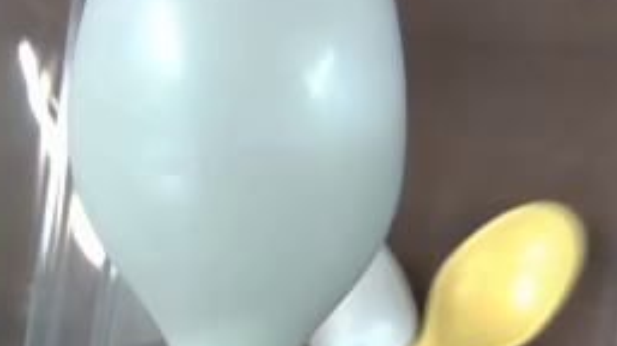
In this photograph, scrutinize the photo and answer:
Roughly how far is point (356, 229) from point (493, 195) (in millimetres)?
182

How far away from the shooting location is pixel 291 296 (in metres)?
0.08

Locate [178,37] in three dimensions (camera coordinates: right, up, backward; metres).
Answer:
(-0.012, 0.012, -0.072)

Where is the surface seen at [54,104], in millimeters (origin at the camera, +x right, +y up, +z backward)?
(-98, 26, -294)

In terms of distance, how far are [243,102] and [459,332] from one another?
0.18 meters

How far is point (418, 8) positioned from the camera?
0.869 feet

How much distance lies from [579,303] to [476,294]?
3.5cm

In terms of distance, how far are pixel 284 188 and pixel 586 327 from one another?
7.66 inches

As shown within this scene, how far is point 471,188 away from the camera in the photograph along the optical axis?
25.5 centimetres

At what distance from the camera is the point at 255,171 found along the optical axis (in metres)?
0.07

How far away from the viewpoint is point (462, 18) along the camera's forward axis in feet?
0.86

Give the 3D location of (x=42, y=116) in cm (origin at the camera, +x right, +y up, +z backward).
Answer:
(-10.4, 2.2, -29.5)

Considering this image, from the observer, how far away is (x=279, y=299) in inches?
3.09

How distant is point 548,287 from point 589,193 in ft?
0.12

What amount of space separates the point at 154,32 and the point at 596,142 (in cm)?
20.3

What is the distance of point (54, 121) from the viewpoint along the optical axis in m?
0.29

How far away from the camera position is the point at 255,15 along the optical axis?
72mm

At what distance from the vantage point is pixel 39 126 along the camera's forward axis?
294 mm
